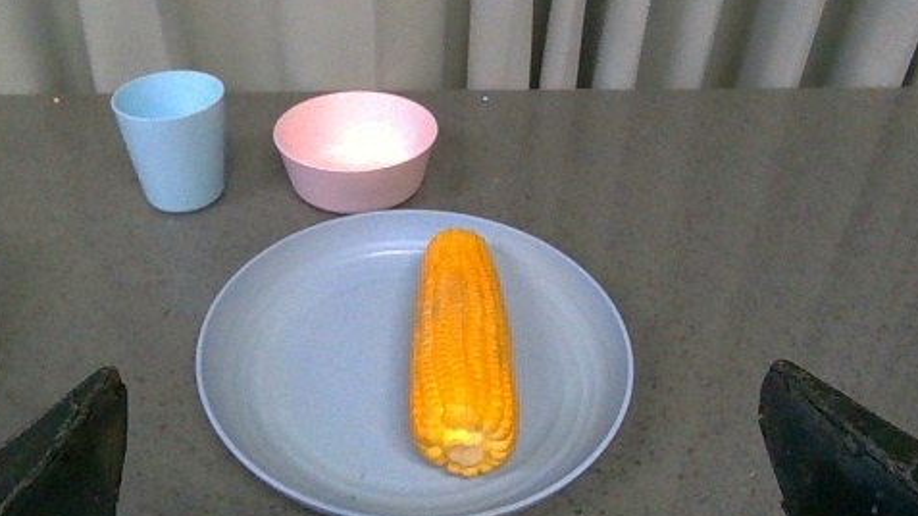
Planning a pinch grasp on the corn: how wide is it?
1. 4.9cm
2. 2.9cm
1.
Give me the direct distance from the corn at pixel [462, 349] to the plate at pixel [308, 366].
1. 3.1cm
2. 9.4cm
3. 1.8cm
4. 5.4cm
2.
